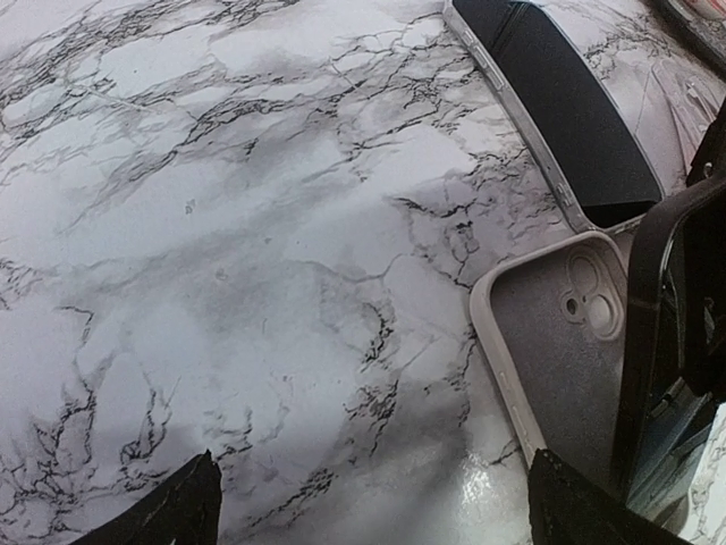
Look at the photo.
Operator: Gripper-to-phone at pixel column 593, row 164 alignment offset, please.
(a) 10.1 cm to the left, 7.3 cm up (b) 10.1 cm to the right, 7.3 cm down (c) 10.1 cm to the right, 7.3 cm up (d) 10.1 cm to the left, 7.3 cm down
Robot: c
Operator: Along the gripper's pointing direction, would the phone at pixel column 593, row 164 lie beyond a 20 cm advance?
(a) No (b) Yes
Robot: a
